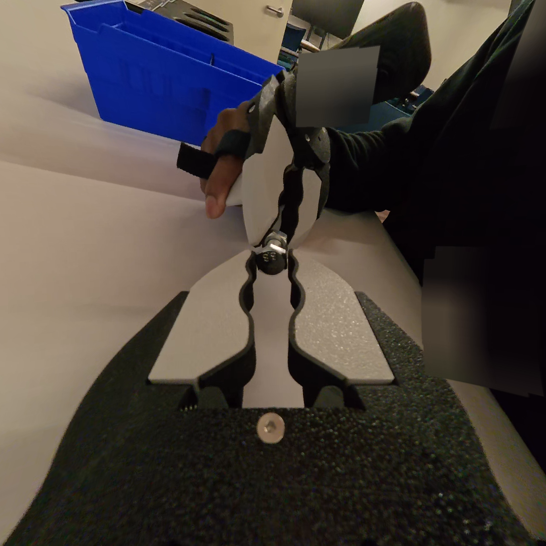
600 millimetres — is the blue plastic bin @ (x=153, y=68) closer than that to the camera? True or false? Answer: true
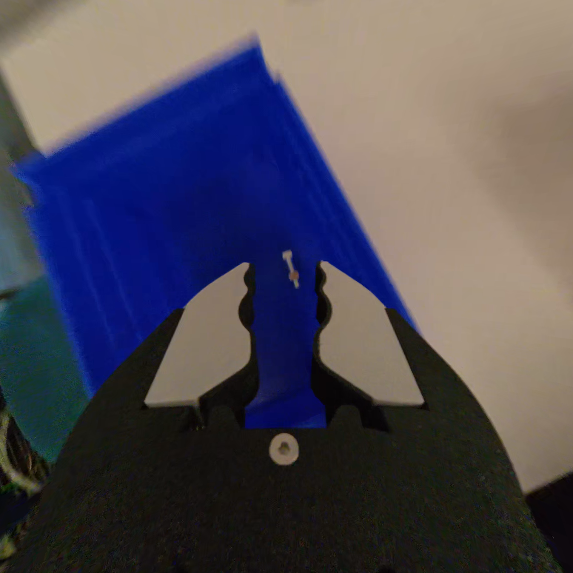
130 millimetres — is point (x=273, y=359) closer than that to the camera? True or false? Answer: false
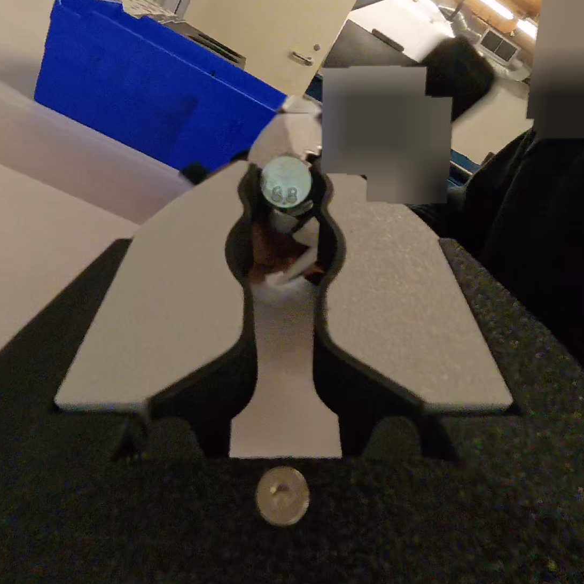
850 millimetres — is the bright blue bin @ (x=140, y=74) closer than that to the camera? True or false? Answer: true
